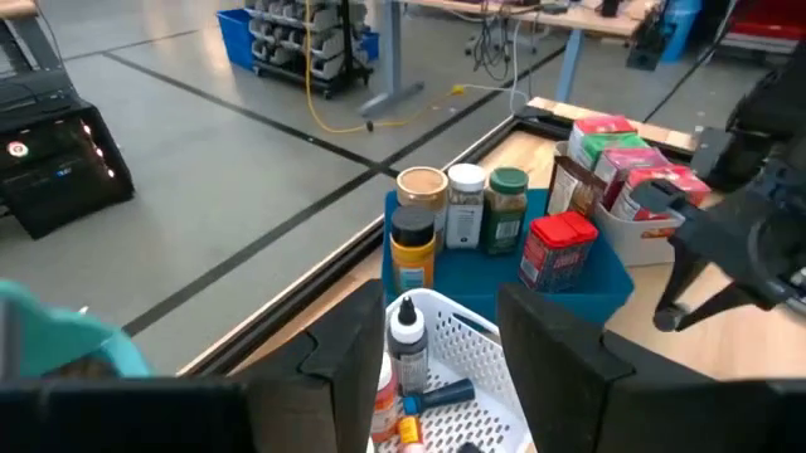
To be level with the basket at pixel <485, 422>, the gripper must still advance 187 millimeters.
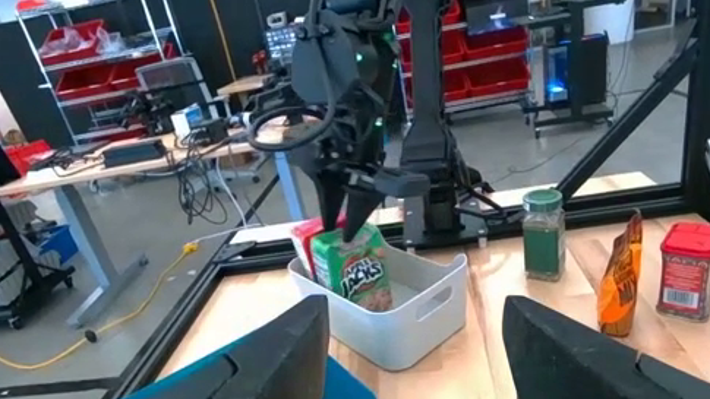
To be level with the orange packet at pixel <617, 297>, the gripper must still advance 318 millimeters.
